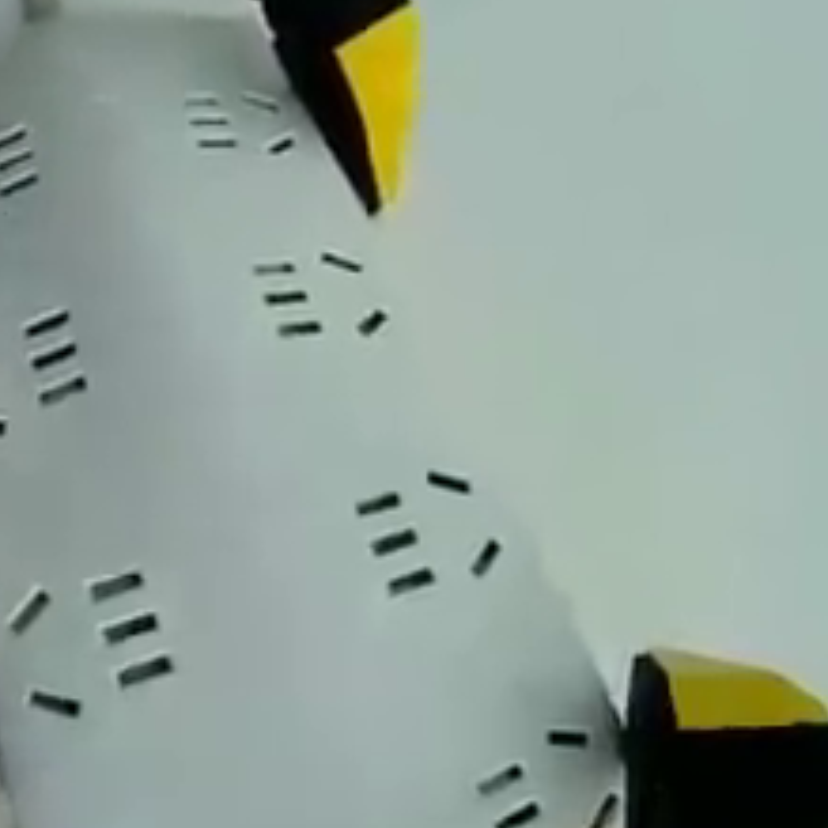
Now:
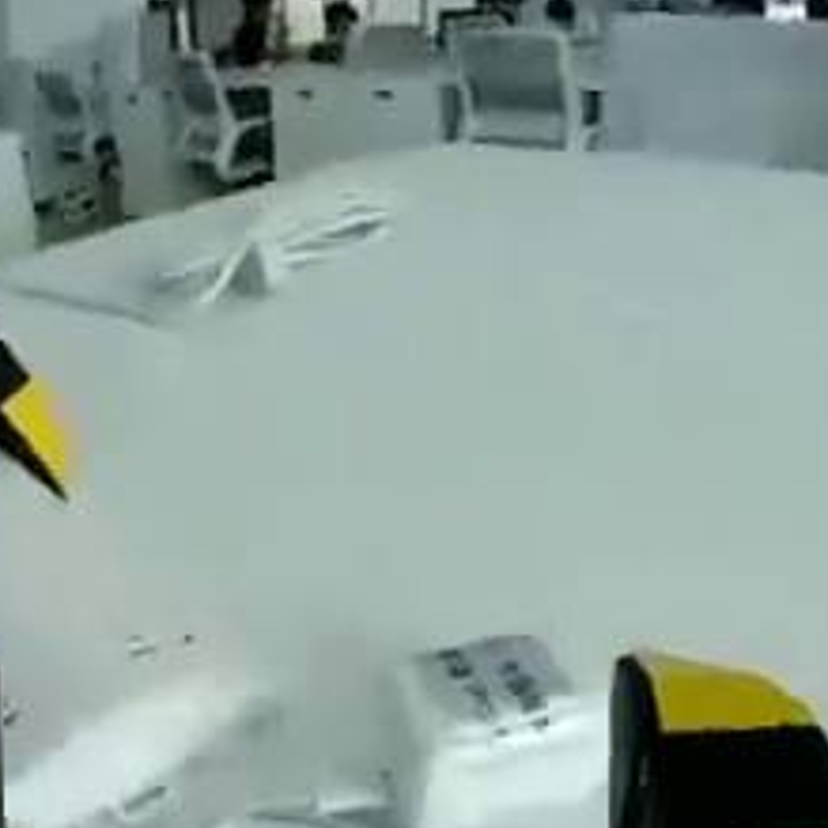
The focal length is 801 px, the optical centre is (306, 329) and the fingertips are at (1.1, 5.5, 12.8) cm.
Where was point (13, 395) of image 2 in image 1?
[364, 30]
